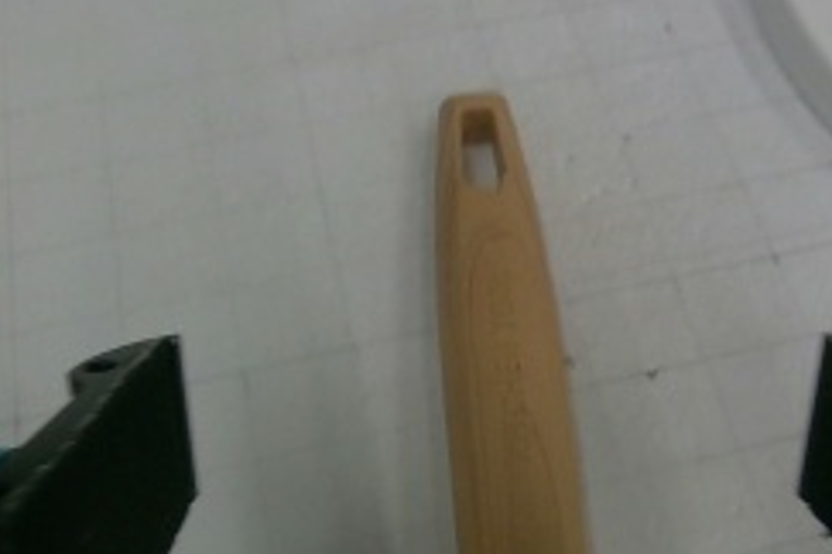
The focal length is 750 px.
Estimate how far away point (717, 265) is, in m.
0.163
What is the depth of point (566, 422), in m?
0.133
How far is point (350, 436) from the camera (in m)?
0.151
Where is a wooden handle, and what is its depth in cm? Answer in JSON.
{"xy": [505, 381], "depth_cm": 13.5}
